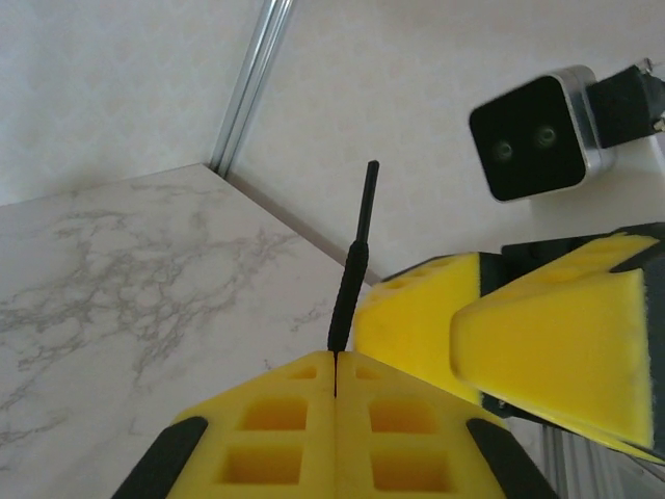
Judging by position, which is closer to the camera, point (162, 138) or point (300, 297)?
point (300, 297)

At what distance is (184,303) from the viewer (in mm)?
474

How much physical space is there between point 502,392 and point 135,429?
13.78 inches

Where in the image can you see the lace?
(348, 283)

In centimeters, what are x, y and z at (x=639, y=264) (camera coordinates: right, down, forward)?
(6.4, 0.3, 8.4)

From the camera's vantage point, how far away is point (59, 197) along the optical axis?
51.4cm

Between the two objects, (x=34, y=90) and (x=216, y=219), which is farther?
(x=216, y=219)

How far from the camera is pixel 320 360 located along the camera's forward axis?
0.09 metres

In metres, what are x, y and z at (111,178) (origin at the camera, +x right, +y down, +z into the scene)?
(-0.316, -0.100, 0.581)

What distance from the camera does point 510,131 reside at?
0.523 feet

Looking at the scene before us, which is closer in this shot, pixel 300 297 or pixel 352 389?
pixel 352 389

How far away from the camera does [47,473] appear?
292 millimetres

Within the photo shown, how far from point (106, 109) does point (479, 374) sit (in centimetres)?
55.8

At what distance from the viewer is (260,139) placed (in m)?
0.75

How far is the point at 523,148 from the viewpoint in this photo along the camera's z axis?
0.517 ft

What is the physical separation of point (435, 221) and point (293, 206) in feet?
0.87

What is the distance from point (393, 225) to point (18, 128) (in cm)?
52.1

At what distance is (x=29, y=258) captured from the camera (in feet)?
1.39
